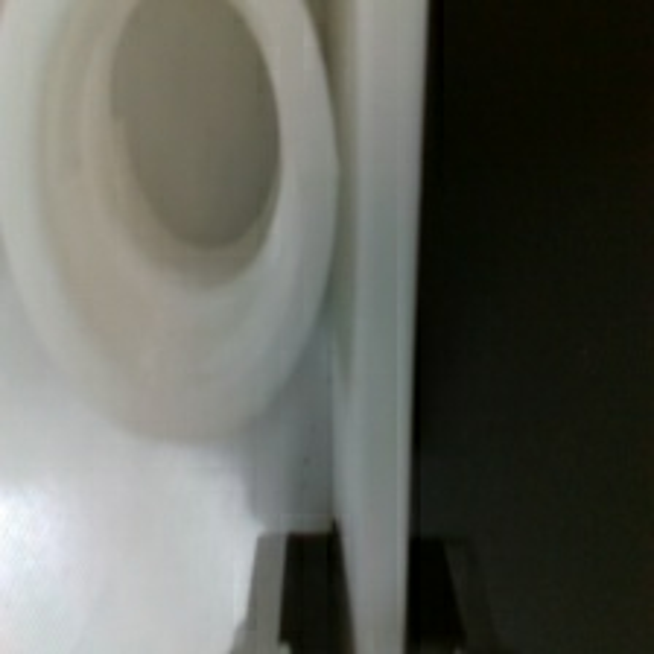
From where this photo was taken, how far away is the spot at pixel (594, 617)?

Roughly 12.2 centimeters.

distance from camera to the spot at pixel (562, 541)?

Roughly 11.6 centimeters.

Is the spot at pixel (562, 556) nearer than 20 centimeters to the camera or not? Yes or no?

Yes.

